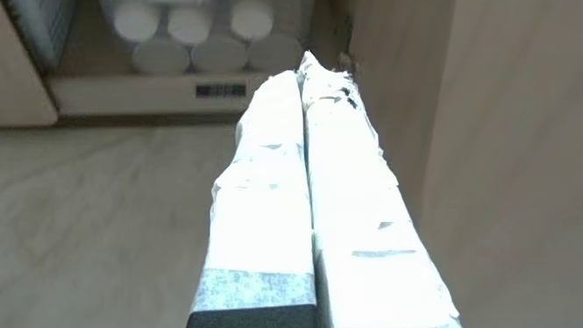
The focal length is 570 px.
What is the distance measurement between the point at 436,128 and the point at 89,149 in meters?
0.569

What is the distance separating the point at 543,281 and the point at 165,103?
0.590m

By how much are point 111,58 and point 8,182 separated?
0.778ft

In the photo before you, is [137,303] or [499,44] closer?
[499,44]

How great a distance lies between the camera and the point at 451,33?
0.404 metres

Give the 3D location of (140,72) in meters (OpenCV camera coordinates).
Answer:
(-0.220, -0.134, 0.802)

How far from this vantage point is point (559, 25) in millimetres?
283

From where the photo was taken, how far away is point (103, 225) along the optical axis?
780 millimetres

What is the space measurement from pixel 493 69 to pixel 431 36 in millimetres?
96

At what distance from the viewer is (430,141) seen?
0.474m

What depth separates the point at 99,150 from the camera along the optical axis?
2.760ft

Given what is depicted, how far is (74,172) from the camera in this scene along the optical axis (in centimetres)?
82.0

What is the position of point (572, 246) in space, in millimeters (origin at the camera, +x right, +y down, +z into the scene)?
(147, 43, 310)

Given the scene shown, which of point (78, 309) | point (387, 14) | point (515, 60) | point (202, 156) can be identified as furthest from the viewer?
point (202, 156)

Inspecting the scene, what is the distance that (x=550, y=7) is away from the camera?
0.286 meters

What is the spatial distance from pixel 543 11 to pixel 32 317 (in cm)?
68.1

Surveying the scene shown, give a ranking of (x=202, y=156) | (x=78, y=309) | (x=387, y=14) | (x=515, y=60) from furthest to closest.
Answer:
(x=202, y=156) → (x=78, y=309) → (x=387, y=14) → (x=515, y=60)

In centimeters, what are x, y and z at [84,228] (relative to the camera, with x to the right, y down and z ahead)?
(-28.8, 8.9, 77.7)

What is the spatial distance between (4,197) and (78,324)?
0.740 ft

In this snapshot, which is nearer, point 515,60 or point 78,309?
point 515,60

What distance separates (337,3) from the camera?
2.513ft

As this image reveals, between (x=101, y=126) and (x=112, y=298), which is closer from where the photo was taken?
(x=112, y=298)

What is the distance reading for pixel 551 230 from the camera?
325 millimetres
